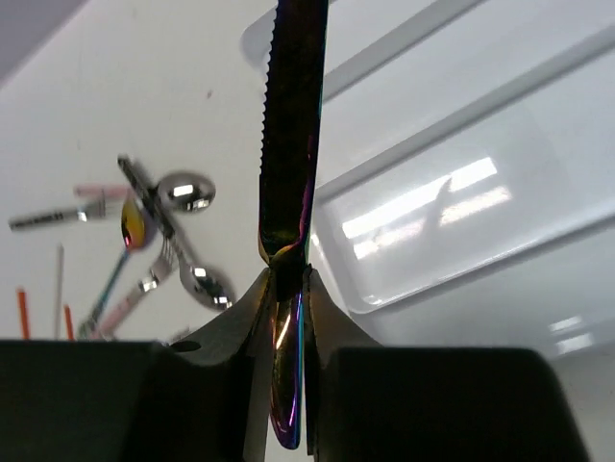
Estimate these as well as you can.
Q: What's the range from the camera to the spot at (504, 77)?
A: 0.271 m
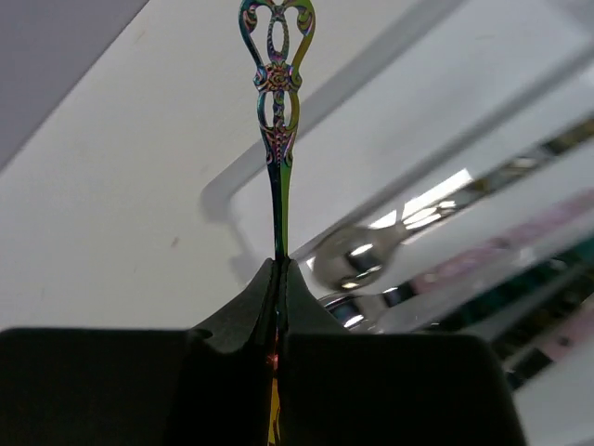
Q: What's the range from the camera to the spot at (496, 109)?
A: 0.225 m
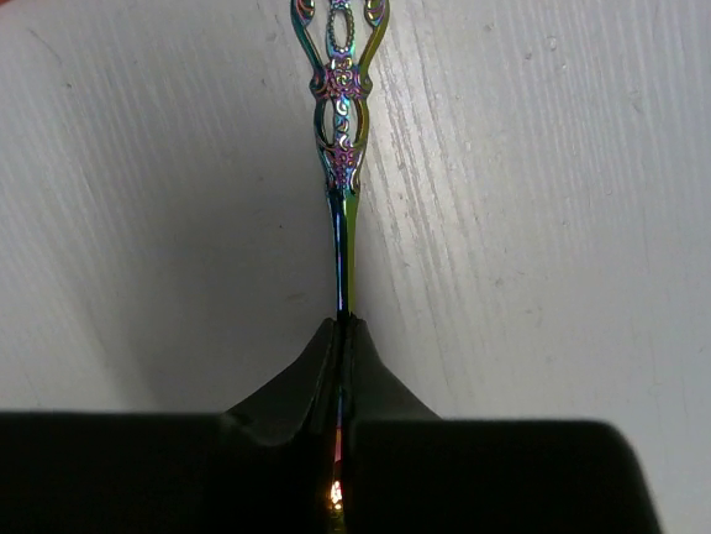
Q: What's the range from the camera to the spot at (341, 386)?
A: 0.094 m
